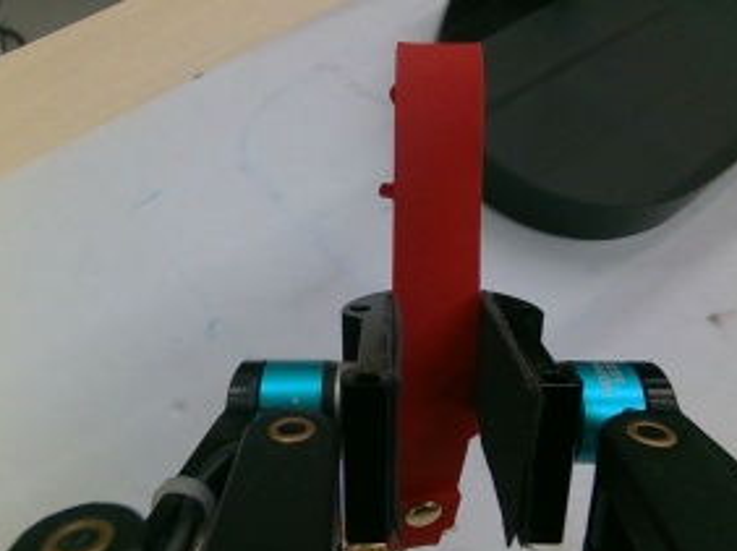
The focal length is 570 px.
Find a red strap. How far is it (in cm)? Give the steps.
Location: (440, 74)
Opposite edges: (395, 295), (479, 297)
Size in the image = sqrt((479 - 395)^2 + (297 - 295)^2) = 84 px
True size: about 1.5 cm
Distance from the camera = focal length * true size / size in the image = 570 * 1.5 / 84 = 10.2 cm
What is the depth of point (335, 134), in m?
0.272
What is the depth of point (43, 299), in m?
0.229
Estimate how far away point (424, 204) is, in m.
0.100
